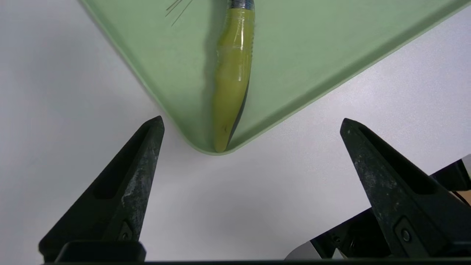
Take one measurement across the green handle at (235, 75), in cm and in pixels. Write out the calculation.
True size ≈ 2.7 cm
Edges: (215, 74), (249, 77)
Apparent size = √((249 − 215)² + (77 − 74)²) = 34 px
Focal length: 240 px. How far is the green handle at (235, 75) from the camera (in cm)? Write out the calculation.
Depth = focal length × true size ÷ apparent size = 240 × 2.7 ÷ 34 = 19.1 cm
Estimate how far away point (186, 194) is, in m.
0.243
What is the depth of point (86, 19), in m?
0.199
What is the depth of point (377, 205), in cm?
9.4
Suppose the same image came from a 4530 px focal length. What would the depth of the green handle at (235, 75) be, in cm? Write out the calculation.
Depth = focal length × true size ÷ apparent size = 4530 × 2.7 ÷ 34 = 359.7 cm
